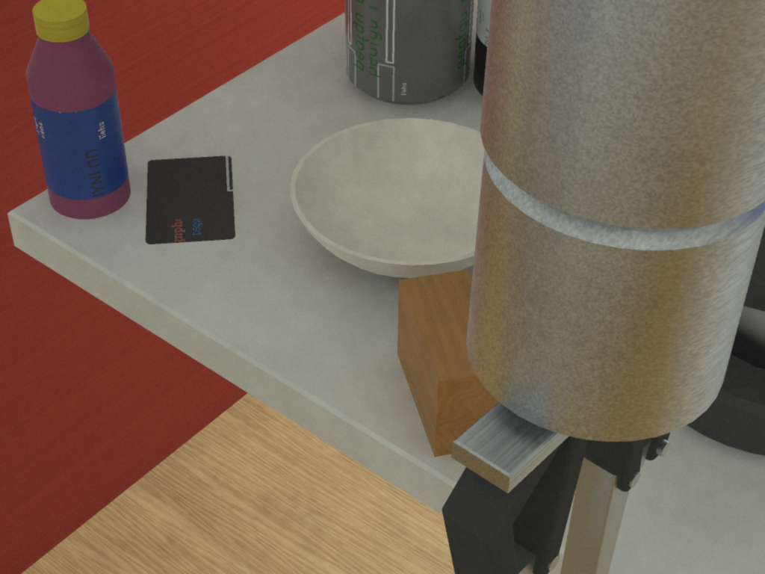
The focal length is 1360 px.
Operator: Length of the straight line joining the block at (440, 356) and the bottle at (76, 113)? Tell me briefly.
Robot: Around 10.7 inches.
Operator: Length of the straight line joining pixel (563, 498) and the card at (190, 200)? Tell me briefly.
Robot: Around 22.2 inches.
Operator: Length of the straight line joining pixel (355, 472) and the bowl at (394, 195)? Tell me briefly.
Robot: Around 35.9 inches.
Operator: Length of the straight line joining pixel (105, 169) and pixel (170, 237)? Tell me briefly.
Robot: Around 2.2 inches.
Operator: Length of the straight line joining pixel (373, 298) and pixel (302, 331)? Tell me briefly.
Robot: Around 1.9 inches.
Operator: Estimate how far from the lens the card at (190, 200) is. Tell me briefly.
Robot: 33.4 inches.
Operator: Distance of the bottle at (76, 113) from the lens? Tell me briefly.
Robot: It's 30.9 inches away.
